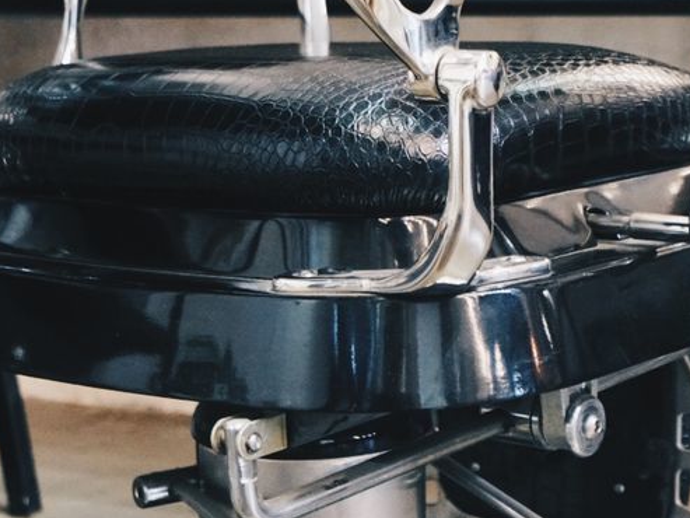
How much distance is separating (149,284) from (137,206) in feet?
0.20

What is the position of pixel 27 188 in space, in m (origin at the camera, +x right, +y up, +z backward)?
(-0.20, 0.05, -0.89)

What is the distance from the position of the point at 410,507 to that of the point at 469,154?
422mm

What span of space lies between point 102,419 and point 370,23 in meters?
1.94

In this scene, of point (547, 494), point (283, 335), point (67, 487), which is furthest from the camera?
point (67, 487)

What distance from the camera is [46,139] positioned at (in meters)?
0.86

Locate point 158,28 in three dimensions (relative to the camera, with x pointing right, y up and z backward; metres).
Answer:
(-0.34, 0.42, -2.48)

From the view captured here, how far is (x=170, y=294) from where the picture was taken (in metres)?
0.78

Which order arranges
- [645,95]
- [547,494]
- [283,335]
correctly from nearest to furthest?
[283,335] → [645,95] → [547,494]

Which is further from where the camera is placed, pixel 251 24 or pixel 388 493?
pixel 251 24

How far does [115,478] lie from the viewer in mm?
2199

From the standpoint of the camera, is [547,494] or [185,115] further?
[547,494]

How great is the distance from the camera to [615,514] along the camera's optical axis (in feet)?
4.48

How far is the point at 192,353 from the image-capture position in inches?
30.2

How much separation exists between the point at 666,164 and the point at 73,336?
408mm

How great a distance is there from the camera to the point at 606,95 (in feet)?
2.85

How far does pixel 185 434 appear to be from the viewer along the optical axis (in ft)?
7.92

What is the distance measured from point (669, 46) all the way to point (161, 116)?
1.46 m

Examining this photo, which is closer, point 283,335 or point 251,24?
point 283,335

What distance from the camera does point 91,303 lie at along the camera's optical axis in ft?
2.65

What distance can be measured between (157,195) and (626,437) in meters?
0.69

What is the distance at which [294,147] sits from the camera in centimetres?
75

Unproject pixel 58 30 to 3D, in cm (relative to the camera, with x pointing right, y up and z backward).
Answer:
(-54, 43, -261)
